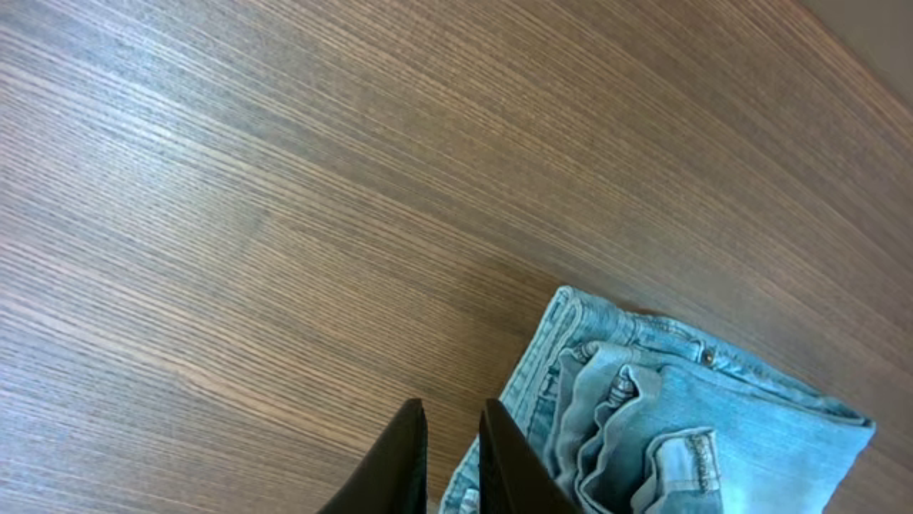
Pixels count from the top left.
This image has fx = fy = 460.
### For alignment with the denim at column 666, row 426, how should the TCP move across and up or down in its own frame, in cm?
12.0 cm right and 12.9 cm down.

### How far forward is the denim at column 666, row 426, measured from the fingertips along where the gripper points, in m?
About 0.123 m.

